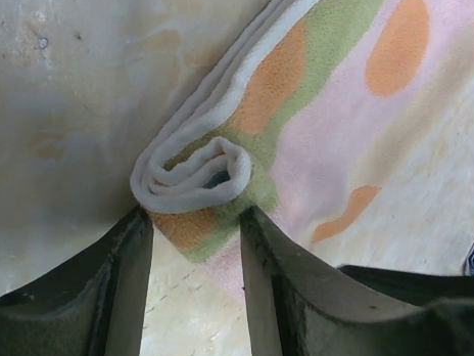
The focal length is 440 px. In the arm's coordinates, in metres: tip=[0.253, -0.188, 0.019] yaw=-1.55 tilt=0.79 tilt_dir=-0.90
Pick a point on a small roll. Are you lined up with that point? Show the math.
Small roll: pixel (197, 173)
Spot straight below the gripper: (193, 214)
Offset right in the image ≈ -0.005 m
Offset up in the image ≈ 0.020 m
Image right, in the arm's axes = (cos(yaw), sin(yaw)) = (cos(-1.55), sin(-1.55)) = (0.021, -1.000)
Image up, in the arm's axes = (-sin(yaw), cos(yaw)) = (1.000, 0.021)
Move = offset right · image right + offset up · image up = -0.005 · (0.021, -1.000) + 0.020 · (1.000, 0.021) = (0.020, 0.005) m
Goal = tip + move = (0.253, -0.188) + (0.020, 0.005) = (0.273, -0.183) m
Length of the move = √(0.020² + 0.005²) = 0.021 m
Lined up (within 0.02 m)? 0.021 ≥ 0.02, so no
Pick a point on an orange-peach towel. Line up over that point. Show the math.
Orange-peach towel: pixel (366, 65)
Spot straight below the gripper: (193, 214)
Offset right in the image ≈ 0.101 m
Offset up in the image ≈ 0.036 m
Image right, in the arm's axes = (cos(yaw), sin(yaw)) = (cos(-1.55), sin(-1.55)) = (0.021, -1.000)
Image up, in the arm's axes = (-sin(yaw), cos(yaw)) = (1.000, 0.021)
Move = offset right · image right + offset up · image up = 0.101 · (0.021, -1.000) + 0.036 · (1.000, 0.021) = (0.038, -0.100) m
Goal = tip + move = (0.253, -0.188) + (0.038, -0.100) = (0.291, -0.288) m
Length of the move = √(0.038² + (-0.100)²) = 0.107 m
Lined up before moving (within 0.02 m)? 0.107 ≥ 0.02, so no
